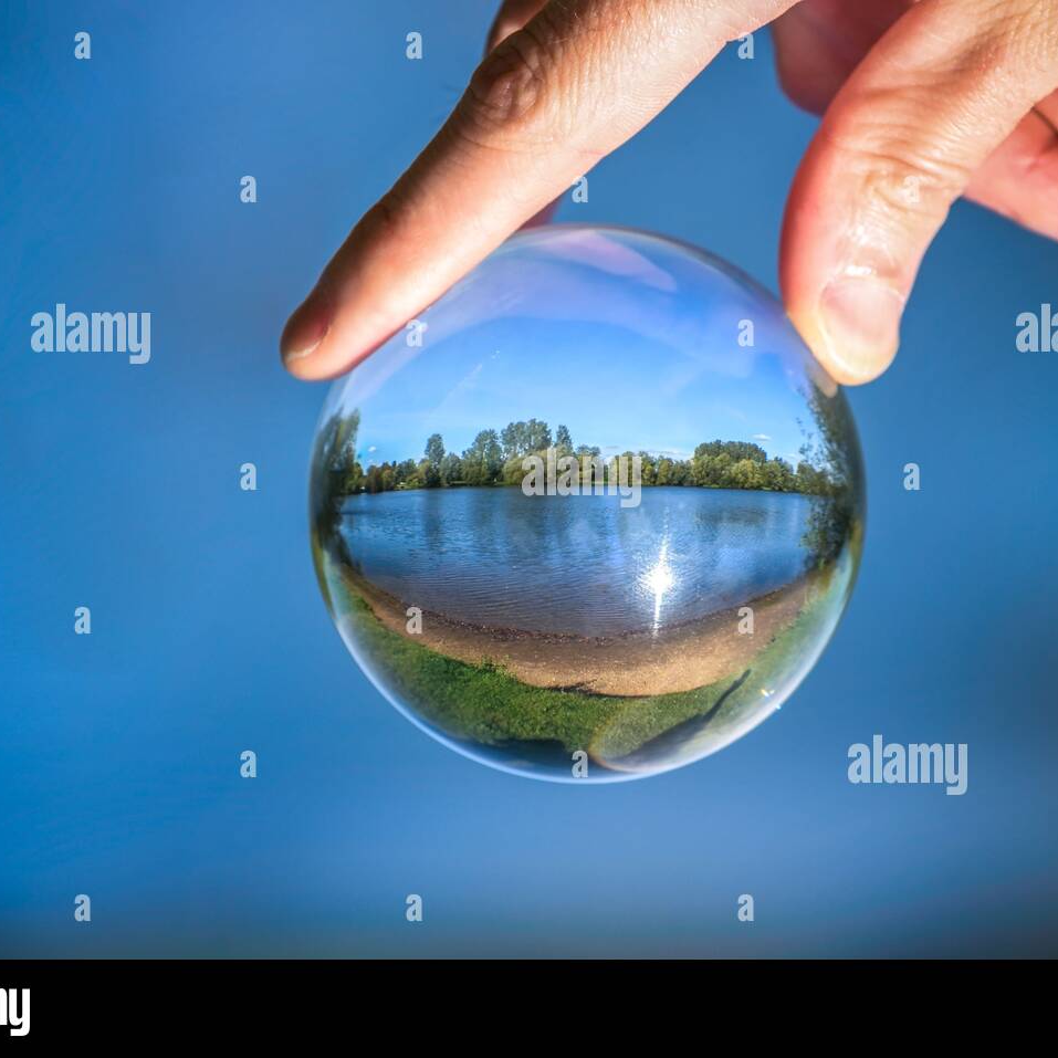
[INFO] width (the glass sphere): 7.9 centimetres.
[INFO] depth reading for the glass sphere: 23.0 centimetres.
